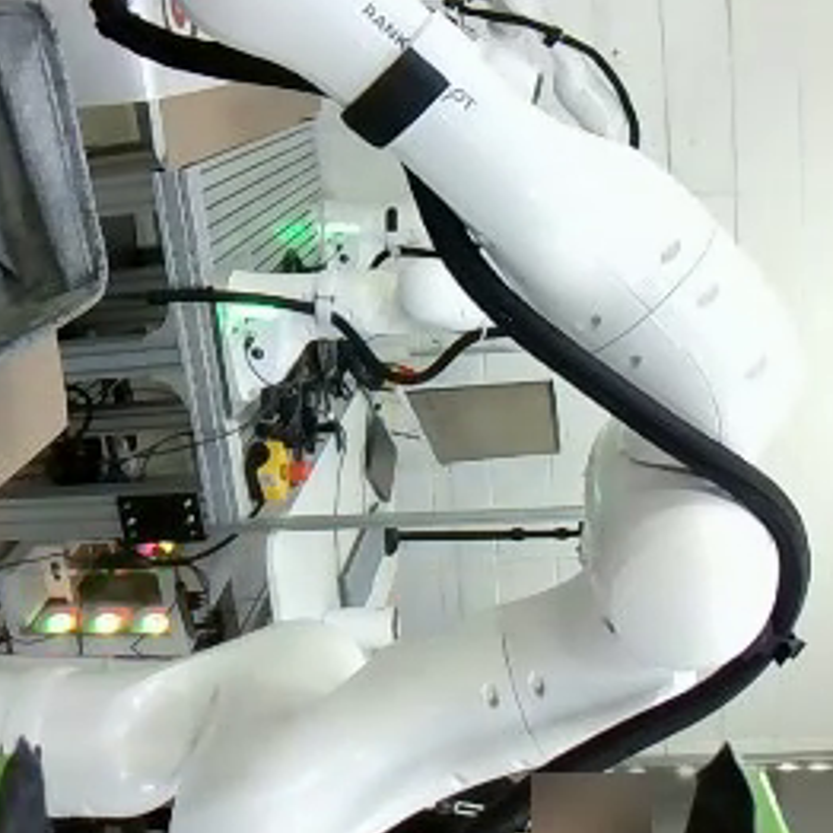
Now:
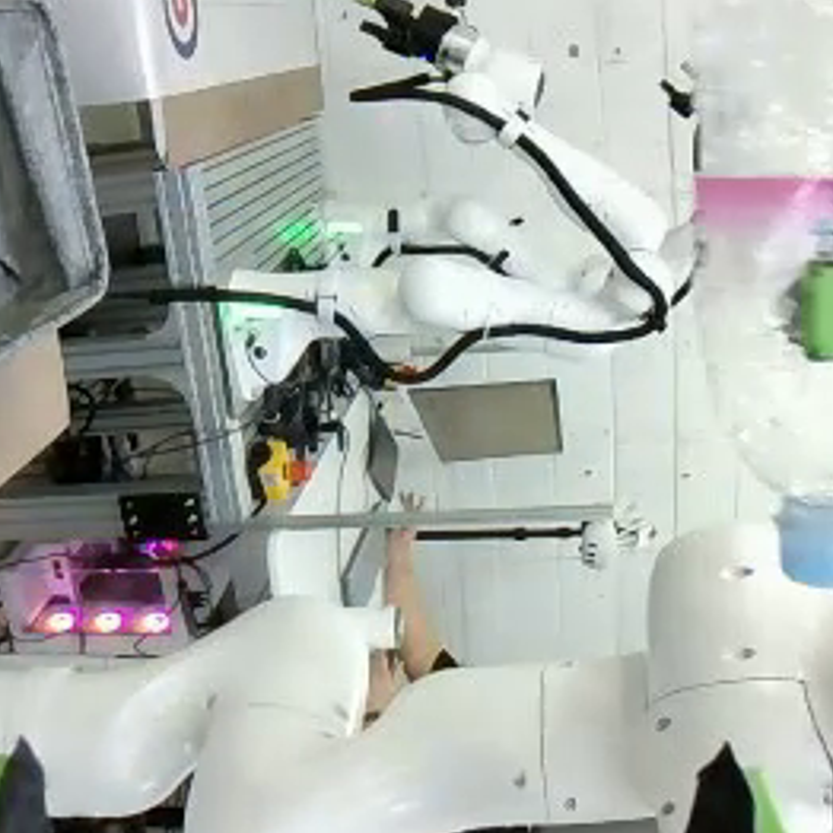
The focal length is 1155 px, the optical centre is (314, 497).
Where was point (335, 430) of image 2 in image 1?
[333, 431]
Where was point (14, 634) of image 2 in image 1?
[12, 635]
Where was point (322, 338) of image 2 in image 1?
[320, 339]
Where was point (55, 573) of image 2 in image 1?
[53, 574]
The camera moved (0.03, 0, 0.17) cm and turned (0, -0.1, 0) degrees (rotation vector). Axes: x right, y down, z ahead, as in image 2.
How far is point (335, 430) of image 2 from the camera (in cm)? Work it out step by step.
In image 1: (333, 431)
Lens distortion: small
With the camera's turn undone = (333, 431) rotated by (0, 0.1, 0) degrees = (335, 431)
Disparity in y = 431 − 430 = 1 px, too small to triangulate
Depth ≈ 237.0 cm
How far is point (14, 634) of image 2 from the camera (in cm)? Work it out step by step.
In image 1: (12, 635)
Lens distortion: too large to triangulate
Depth ≈ 263.9 cm
